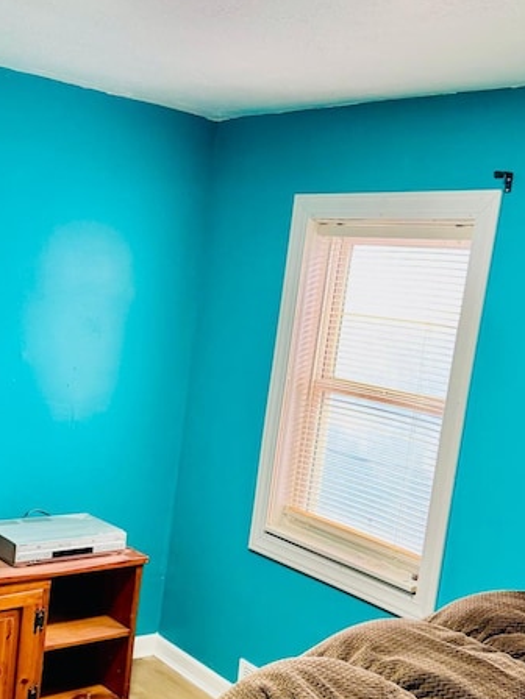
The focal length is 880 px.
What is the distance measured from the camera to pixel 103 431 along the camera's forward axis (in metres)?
3.62

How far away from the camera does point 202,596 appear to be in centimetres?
371

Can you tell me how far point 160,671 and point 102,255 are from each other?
5.92ft

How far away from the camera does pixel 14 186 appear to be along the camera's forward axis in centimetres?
324

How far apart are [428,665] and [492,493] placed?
1.47 m

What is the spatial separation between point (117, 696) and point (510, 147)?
2364 millimetres

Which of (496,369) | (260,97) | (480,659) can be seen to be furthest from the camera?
(260,97)

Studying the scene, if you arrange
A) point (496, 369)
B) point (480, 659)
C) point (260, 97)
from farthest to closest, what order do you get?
point (260, 97), point (496, 369), point (480, 659)

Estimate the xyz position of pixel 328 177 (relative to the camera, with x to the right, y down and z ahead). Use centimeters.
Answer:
(24, -63, 335)

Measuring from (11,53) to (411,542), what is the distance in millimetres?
2120

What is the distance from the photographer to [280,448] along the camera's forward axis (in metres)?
3.47

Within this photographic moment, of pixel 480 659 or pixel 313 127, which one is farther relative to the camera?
pixel 313 127

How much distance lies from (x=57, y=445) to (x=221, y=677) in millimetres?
1189

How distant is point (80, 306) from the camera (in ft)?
11.4

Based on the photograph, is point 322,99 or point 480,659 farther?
point 322,99

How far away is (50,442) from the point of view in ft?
11.3

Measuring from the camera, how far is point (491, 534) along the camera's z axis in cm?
272

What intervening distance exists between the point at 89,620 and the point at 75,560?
0.34m

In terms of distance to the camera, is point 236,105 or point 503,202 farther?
point 236,105

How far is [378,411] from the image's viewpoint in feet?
10.6

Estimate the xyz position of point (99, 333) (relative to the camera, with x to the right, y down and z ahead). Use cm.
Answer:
(-66, -6, 355)

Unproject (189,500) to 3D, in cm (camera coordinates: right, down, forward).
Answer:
(-32, 66, 383)

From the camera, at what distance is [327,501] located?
3385 millimetres
